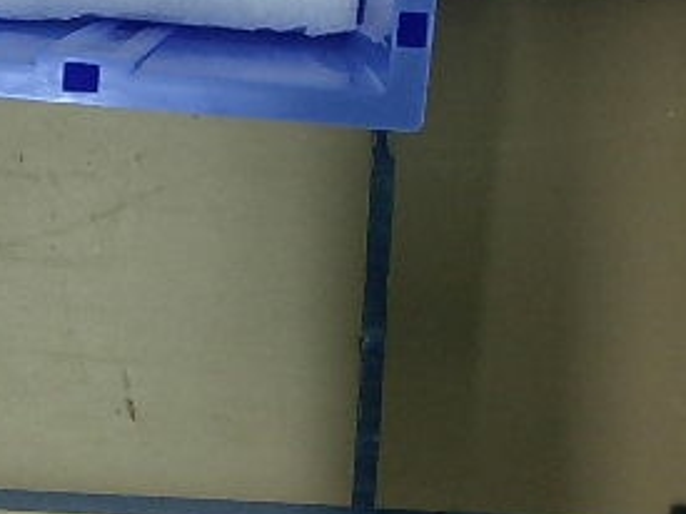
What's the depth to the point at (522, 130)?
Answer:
around 48.3 cm
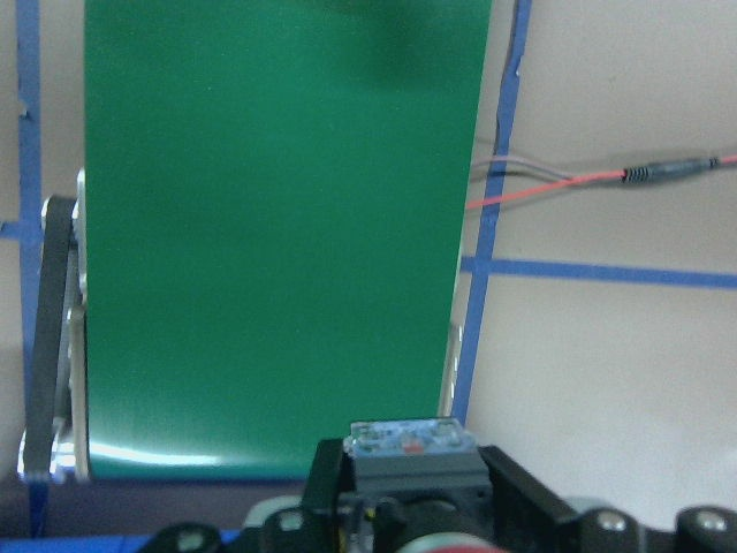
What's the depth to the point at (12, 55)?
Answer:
around 26.9 cm
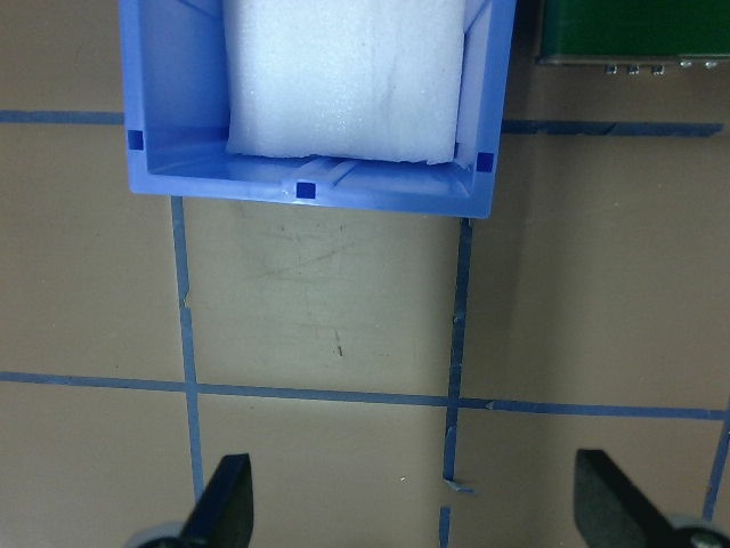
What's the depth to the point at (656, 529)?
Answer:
around 10.9 cm
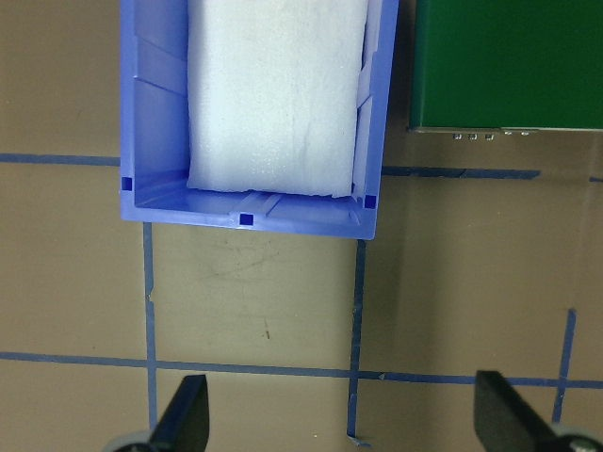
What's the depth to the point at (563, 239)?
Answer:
around 47.4 cm
